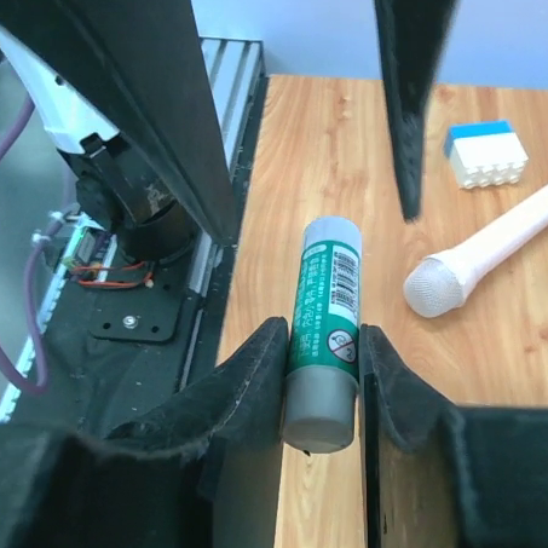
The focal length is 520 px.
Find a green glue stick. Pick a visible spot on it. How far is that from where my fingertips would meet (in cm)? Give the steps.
Where the fingertips would meet: at (323, 333), depth: about 14.9 cm
Green glue stick: at (322, 381), depth: about 12.4 cm
Ahead = object depth - fingertip depth = 12.4 - 14.9 = -2.5 cm
Right of the fingertips: about 0.1 cm
Down from the fingertips: about 0.8 cm
Straight-line distance = sqrt(ahead^2 + right^2 + down^2) = sqrt((-2.5)^2 + 0.1^2 + 0.8^2) = 2.6 cm
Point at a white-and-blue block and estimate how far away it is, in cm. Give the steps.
Pixel: (483, 149)
Edge pixels: (449, 158), (523, 149)
Apparent size = sqrt((523 - 449)^2 + (158 - 149)^2) = 75 px
Physical size: about 7.3 cm
Depth = focal length * physical size / apparent size = 520 * 7.3 / 75 = 50.6 cm
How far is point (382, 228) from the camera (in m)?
0.50
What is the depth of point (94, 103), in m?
0.11
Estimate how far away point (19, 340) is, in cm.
42.0
